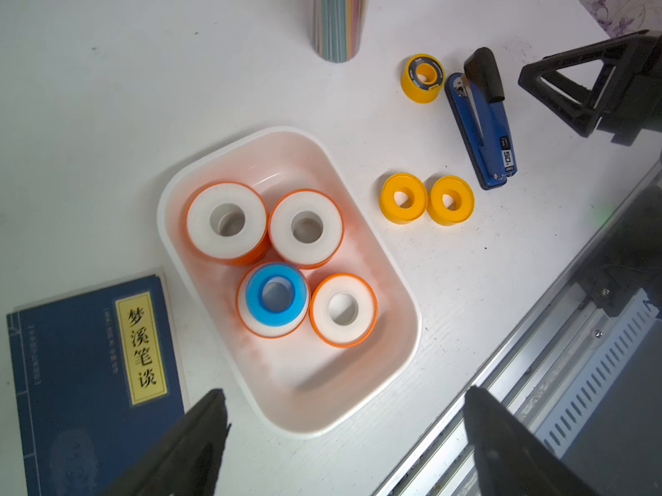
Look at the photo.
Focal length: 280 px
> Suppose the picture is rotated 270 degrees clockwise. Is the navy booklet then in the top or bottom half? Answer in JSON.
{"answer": "bottom"}
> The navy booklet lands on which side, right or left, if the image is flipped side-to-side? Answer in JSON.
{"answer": "right"}
